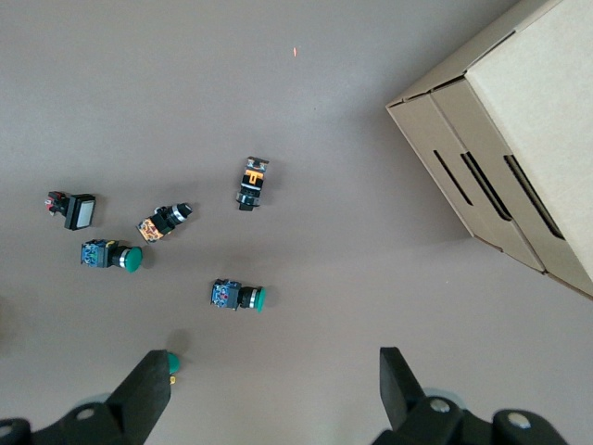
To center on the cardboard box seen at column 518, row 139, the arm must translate right.
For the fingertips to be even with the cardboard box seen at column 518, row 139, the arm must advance 12.1 cm.
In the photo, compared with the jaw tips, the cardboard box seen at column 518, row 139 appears higher.
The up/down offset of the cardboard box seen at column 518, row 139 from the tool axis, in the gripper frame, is 11.1 cm up.
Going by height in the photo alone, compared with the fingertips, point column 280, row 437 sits lower.
